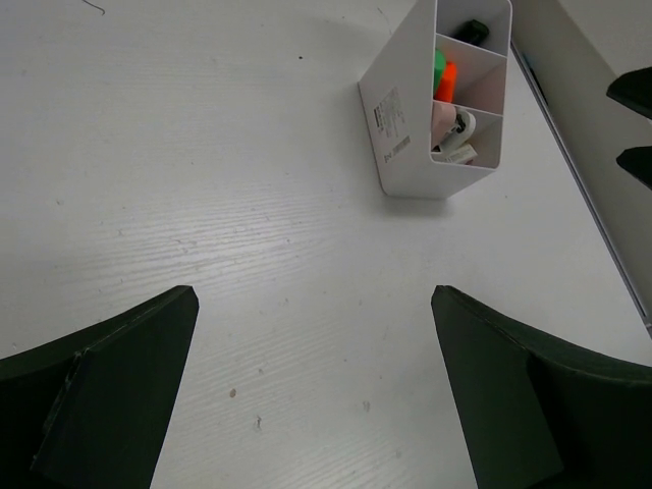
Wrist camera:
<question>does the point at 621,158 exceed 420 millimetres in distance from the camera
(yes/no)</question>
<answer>no</answer>
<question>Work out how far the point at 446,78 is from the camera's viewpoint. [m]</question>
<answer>I'd say 0.356 metres.</answer>
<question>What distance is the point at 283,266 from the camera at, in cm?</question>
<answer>Maybe 32.4 centimetres.</answer>
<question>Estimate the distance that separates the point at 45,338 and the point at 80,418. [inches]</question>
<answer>I get 7.7 inches.</answer>
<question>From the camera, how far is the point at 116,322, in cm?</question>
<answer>Roughly 10.5 centimetres.</answer>
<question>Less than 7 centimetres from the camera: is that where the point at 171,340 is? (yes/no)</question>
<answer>no</answer>
